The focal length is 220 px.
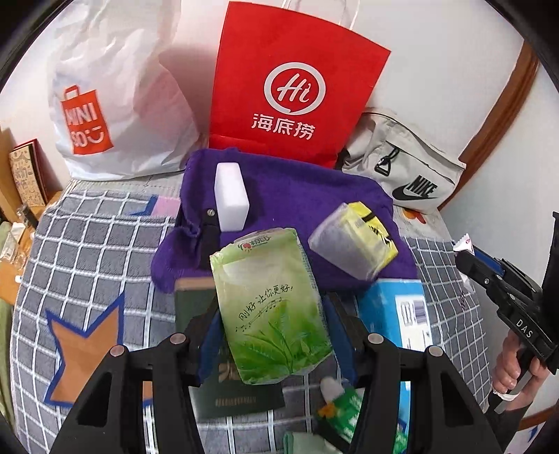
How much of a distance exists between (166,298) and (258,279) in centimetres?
16.0

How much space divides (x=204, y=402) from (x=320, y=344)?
103 millimetres

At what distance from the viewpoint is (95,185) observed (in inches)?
9.61

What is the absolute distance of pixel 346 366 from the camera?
2.83 inches

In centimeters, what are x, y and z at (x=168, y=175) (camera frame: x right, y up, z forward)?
(-17.0, 10.7, 29.9)

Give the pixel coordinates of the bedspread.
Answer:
(87, 251)

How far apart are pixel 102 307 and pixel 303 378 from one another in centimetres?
24.0

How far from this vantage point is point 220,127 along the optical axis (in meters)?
0.292

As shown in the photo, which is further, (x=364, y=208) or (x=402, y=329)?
(x=364, y=208)

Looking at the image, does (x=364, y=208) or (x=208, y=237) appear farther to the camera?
(x=364, y=208)

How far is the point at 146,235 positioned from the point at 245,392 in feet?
0.699

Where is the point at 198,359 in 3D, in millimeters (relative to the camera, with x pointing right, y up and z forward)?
(-28, -42, 66)

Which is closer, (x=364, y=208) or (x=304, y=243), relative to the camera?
(x=304, y=243)

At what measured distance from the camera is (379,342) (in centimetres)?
7.1

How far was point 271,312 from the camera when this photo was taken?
0.312ft

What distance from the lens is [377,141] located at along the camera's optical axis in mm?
332

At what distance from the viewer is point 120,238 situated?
22.4cm

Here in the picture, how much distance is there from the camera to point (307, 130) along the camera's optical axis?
297 millimetres
